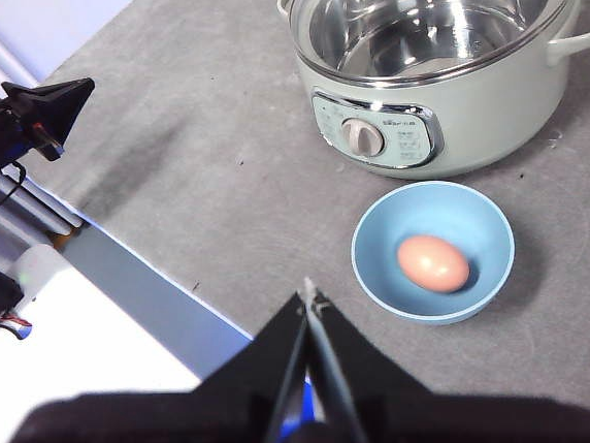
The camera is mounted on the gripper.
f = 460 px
After rotating the image 180 degrees, would the lid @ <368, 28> be shown higher than the egg @ <428, 259>?
no
Does moving the egg @ <428, 259> to the image centre require increasing its x-coordinate?
no
